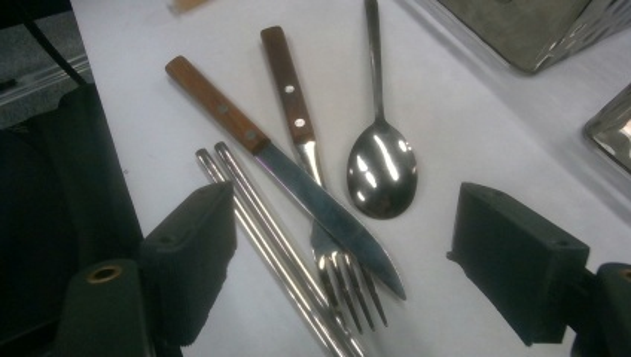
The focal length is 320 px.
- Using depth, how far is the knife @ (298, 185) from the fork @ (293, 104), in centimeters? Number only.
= 5.2
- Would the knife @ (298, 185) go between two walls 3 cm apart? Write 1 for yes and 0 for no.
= 1
